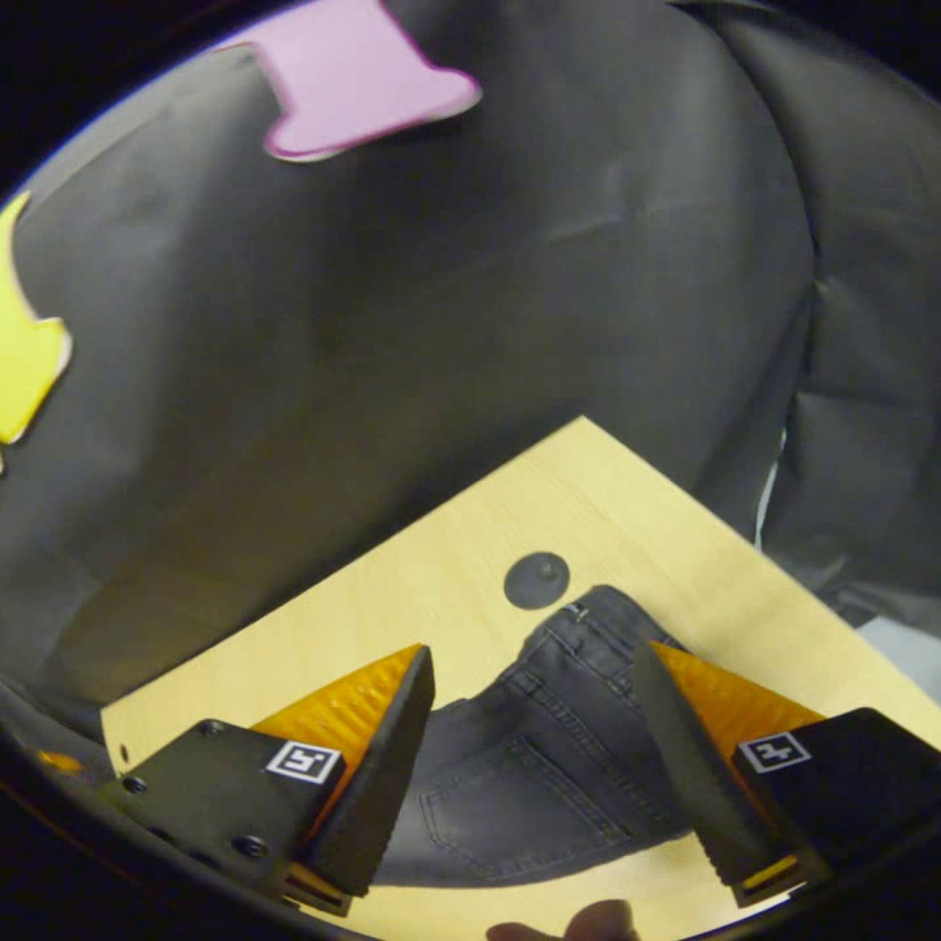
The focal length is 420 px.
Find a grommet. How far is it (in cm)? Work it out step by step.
Pixel: (536, 579)
Edge pixels: (506, 596), (567, 565)
Span in pixels = sqrt((567 - 506)^2 + (596 - 565)^2) = 68 px
Actual span: about 5.7 cm
Distance from the camera = focal length * actual span / span in pixels = 420 * 5.7 / 68 = 35.2 cm
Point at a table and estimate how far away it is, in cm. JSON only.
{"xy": [420, 588], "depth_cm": 36.4}
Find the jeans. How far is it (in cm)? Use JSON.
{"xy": [537, 771], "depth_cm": 20.7}
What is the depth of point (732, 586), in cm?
26.1
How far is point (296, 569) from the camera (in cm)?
40.1
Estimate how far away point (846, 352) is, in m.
0.463
